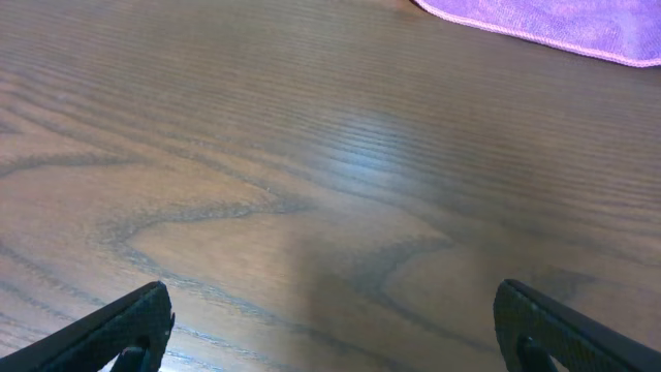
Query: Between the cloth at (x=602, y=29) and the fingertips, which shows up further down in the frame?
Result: The fingertips.
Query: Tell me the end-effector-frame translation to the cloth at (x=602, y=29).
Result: 20.7 centimeters right; 7.4 centimeters up; 20.8 centimeters forward.
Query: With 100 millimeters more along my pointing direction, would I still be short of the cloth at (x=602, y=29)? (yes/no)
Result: Yes.
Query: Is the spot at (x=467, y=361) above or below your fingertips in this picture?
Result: Below.
